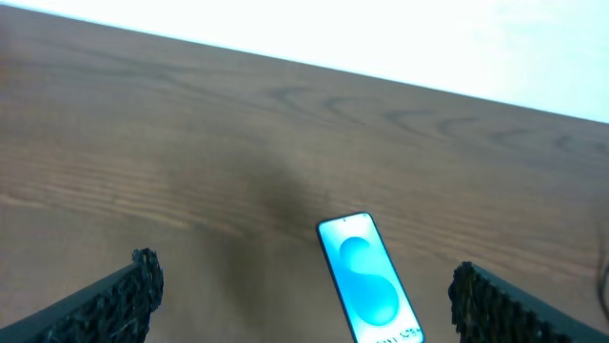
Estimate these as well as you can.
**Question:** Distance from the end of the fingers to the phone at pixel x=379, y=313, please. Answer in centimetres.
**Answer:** Around 27.4 cm, I'd say.

